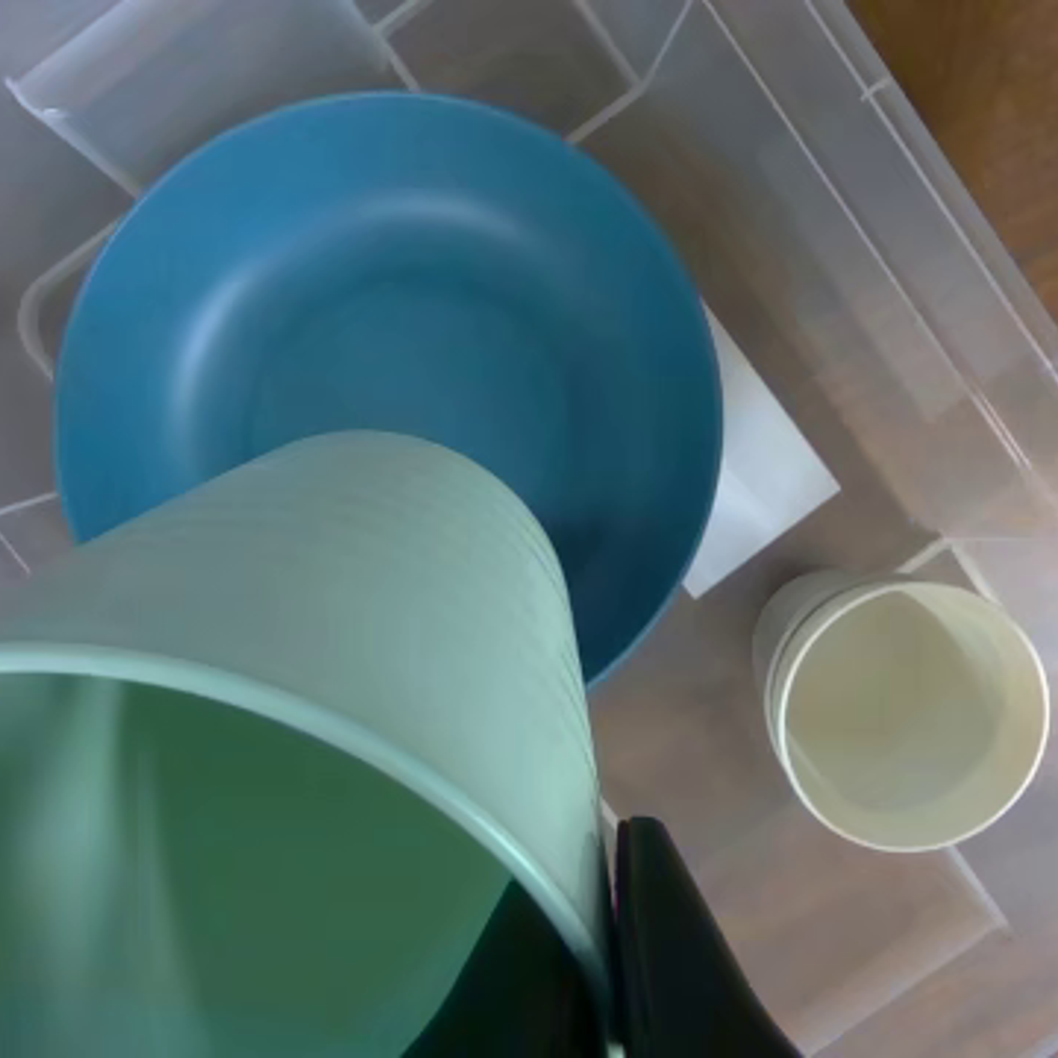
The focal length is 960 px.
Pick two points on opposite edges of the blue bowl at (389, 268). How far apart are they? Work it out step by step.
Physical span ≈ 20.0 cm
Opposite edges: (92, 271), (718, 442)
Apparent span = √((718 - 92)² + (442 - 271)²) = 649 px
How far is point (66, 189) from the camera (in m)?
0.316
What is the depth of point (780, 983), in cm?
39.3
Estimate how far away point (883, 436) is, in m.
0.373
